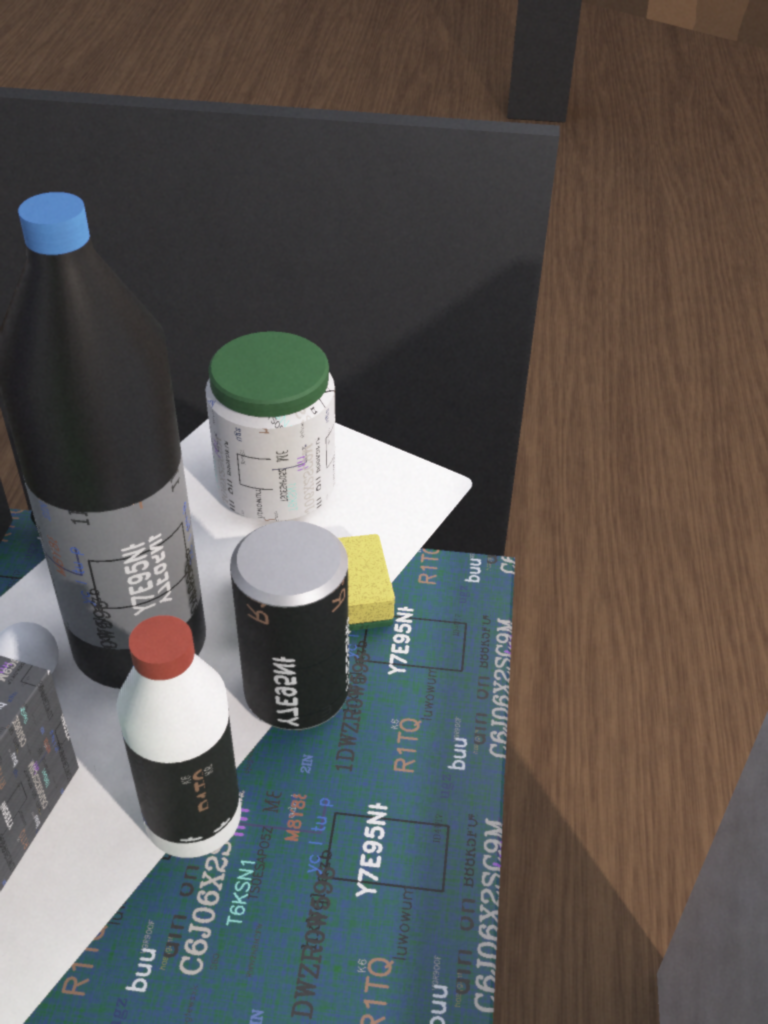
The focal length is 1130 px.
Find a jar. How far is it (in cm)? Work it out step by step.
Position in the image: (272, 425)
Edge pixels: (210, 427), (334, 425)
Span in the image = sqrt((334 - 210)^2 + (427 - 425)^2) = 124 px
Physical span: about 8.6 cm
Distance from the camera = focal length * physical span / span in the image = 1130 * 8.6 / 124 = 78.4 cm
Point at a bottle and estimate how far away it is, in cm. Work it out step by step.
Position in the image: (178, 741)
Edge pixels: (124, 743), (230, 728)
Span in the image = sqrt((230 - 124)^2 + (743 - 728)^2) = 107 px
Physical span: about 5.4 cm
Distance from the camera = focal length * physical span / span in the image = 1130 * 5.4 / 107 = 57.0 cm
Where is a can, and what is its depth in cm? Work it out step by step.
Position in the image: (292, 623)
Edge pixels: (236, 626), (348, 624)
Span in the image = sqrt((348 - 236)^2 + (626 - 624)^2) = 112 px
Physical span: about 6.4 cm
Distance from the camera = focal length * physical span / span in the image = 1130 * 6.4 / 112 = 64.6 cm
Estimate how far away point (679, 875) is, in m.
1.324
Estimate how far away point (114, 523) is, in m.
0.614
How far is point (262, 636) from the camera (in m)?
0.633
